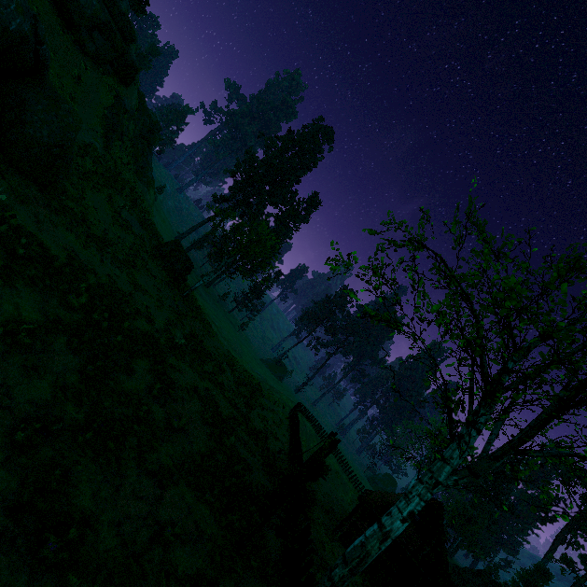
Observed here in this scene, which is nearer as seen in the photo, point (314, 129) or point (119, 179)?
point (119, 179)

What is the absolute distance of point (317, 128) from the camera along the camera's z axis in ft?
215

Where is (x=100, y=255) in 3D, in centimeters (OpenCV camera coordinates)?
(-1052, -207, 1627)

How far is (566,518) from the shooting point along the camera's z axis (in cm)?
745

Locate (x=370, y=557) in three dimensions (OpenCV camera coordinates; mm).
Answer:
(2307, 7881, 8887)

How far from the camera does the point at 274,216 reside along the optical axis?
6416 cm

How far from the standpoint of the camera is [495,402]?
990cm

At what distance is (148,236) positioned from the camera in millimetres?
25259

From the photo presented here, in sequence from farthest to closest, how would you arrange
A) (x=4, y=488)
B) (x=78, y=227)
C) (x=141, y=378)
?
(x=78, y=227)
(x=141, y=378)
(x=4, y=488)

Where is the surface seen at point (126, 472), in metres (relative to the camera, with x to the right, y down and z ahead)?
(-4.52, 4.85, 8.07)

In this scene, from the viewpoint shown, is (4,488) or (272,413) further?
(272,413)

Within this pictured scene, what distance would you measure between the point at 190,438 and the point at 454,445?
9374mm

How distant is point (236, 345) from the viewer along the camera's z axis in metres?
46.4

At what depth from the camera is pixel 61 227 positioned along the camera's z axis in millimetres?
14270

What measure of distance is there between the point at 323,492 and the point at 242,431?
21716 millimetres

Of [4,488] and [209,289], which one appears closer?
[4,488]

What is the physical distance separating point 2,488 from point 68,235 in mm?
12144

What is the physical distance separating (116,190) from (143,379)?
52.8ft

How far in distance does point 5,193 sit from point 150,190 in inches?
1115

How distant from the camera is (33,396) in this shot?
24.4ft

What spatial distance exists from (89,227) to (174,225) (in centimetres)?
6774

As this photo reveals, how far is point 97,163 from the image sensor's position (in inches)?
808

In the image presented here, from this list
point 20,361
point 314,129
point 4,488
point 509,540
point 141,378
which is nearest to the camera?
point 4,488
